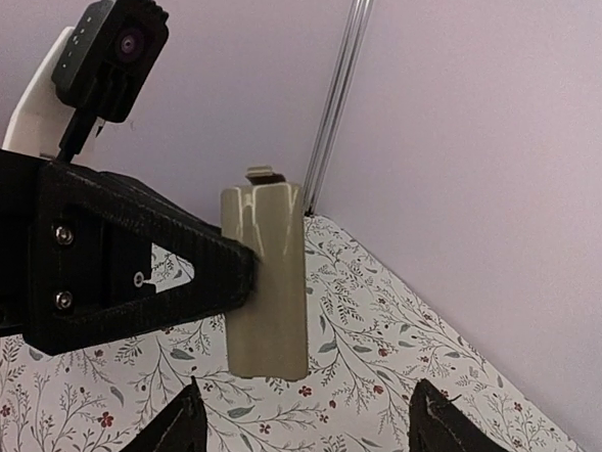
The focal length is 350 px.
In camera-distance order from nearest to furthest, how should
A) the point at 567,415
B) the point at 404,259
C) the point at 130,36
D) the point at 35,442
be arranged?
the point at 130,36, the point at 35,442, the point at 567,415, the point at 404,259

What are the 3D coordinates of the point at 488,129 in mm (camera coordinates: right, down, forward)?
(309, -159, 505)

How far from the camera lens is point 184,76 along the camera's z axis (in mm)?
556

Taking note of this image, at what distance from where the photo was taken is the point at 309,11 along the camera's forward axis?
0.62 m

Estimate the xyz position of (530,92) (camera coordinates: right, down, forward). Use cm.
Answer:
(35.7, -20.6, 43.3)

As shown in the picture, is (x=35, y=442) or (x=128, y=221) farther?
(x=35, y=442)

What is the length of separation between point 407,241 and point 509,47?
0.41 m

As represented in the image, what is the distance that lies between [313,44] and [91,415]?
0.74m

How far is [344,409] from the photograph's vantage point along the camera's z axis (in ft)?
1.33

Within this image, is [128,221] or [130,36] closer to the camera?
[128,221]

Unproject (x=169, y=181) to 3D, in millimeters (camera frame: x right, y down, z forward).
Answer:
(-259, -87, 649)

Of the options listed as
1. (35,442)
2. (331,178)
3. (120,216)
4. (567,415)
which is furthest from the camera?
(331,178)

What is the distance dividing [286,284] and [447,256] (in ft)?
1.90

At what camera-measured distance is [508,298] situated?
0.51m

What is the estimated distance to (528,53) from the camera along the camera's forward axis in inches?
16.52

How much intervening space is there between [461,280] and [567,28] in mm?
467

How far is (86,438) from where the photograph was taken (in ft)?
0.92

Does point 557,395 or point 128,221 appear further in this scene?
point 557,395

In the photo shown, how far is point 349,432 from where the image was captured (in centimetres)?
37.5

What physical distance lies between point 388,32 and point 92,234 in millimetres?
711

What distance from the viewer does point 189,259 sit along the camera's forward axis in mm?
90

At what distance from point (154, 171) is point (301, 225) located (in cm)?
60.3

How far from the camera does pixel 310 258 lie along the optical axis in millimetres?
688
